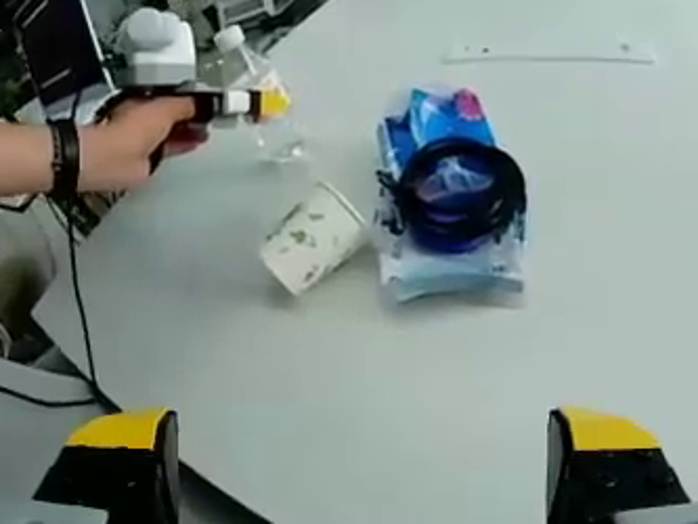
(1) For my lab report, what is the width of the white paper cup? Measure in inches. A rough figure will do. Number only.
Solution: 2
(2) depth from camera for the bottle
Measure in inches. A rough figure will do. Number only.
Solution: 18
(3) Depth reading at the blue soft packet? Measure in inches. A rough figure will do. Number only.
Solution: 14
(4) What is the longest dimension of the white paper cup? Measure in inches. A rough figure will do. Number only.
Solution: 3
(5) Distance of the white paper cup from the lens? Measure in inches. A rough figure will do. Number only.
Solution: 13
